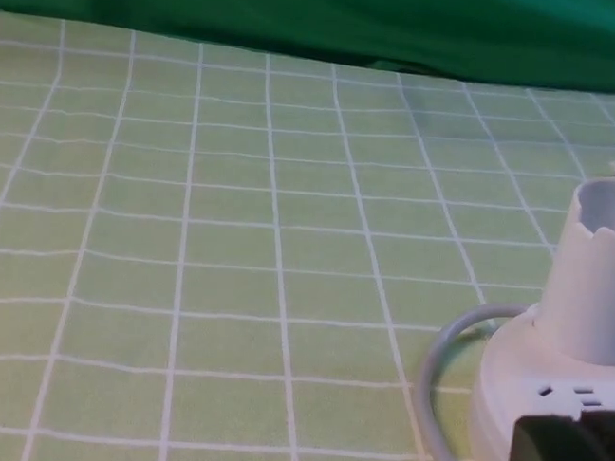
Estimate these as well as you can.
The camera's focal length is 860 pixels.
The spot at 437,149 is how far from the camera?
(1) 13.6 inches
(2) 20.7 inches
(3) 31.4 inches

2

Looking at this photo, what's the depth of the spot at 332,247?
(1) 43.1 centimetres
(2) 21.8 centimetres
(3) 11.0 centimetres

1

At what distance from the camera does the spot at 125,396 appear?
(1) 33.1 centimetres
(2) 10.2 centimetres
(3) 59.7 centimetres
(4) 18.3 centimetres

1

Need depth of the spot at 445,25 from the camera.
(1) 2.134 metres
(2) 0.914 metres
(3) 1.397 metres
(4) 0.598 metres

4

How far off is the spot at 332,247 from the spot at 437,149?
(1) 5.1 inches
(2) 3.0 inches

1

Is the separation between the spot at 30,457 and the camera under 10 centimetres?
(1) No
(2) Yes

1

